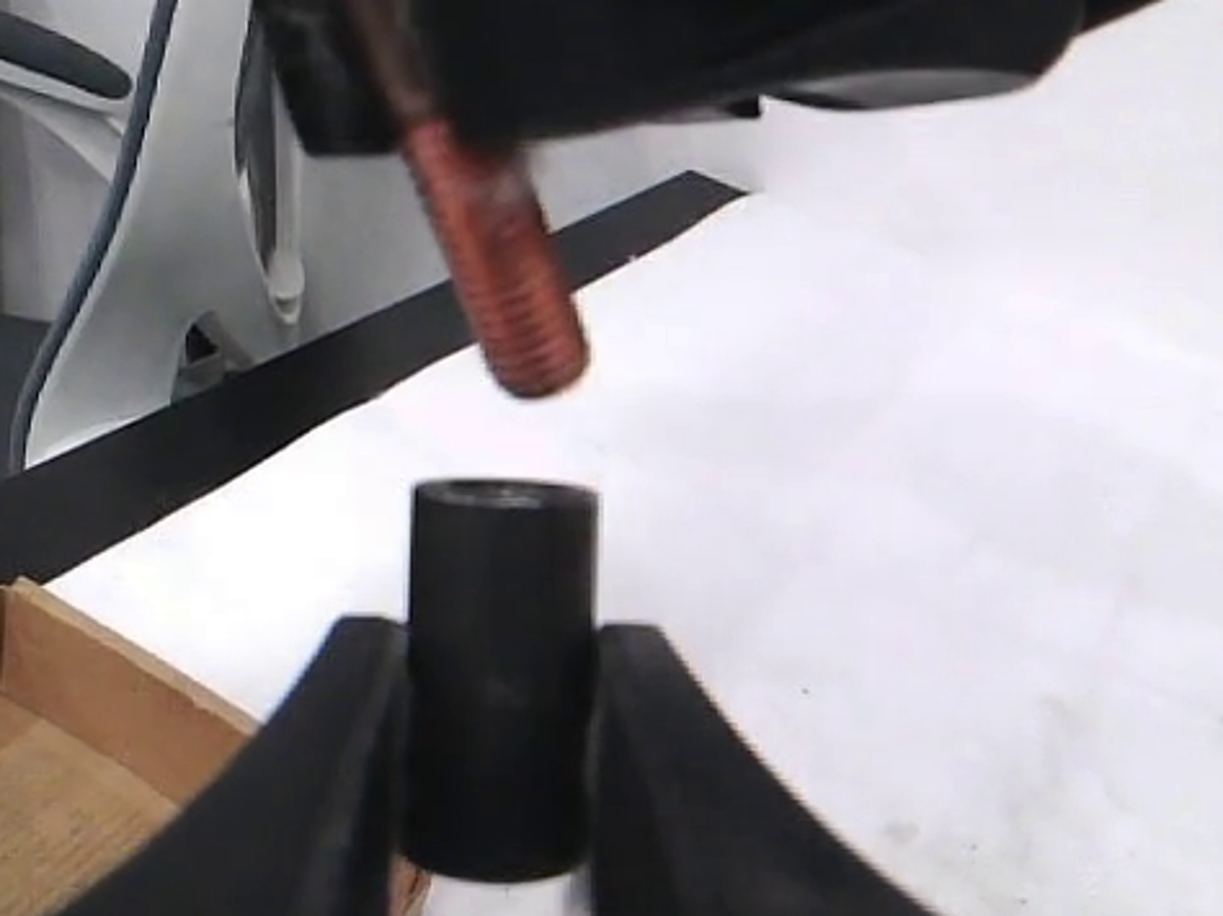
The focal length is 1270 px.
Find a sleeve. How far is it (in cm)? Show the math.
Location: (499, 592)
Endpoints: (497, 881), (505, 481)
Apparent size = sqrt((505 - 497)^2 + (881 - 481)^2) = 400 px
Physical size: about 3.4 cm
Distance = focal length * physical size / apparent size = 1270 * 3.4 / 400 = 10.8 cm
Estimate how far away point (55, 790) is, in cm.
35.4
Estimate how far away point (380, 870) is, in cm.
10.4
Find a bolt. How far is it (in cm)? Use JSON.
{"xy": [504, 279], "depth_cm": 10.2}
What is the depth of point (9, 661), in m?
0.373
